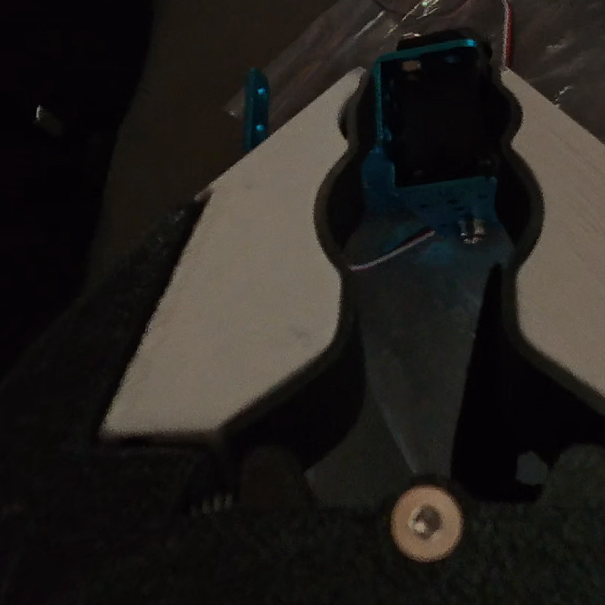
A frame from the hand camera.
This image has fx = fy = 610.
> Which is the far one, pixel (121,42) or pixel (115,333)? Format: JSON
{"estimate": "pixel (121,42)"}
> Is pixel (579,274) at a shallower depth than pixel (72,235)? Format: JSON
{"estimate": true}
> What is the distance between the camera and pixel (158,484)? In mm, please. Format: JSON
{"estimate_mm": 69}
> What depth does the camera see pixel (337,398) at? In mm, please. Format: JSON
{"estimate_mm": 80}
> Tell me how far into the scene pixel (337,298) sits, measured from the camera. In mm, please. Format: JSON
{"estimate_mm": 80}
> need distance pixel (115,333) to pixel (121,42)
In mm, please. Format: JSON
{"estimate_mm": 265}
